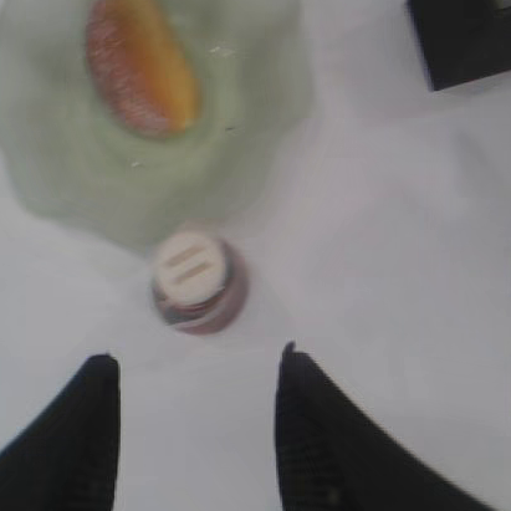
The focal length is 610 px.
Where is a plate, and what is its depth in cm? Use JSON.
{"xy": [36, 121], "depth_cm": 42.7}
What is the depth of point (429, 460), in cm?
39.7
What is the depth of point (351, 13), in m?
0.449
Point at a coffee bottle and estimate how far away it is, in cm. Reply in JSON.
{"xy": [198, 284], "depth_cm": 26.3}
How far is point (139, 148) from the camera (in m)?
0.445
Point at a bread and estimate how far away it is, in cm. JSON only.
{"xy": [138, 56], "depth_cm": 39.2}
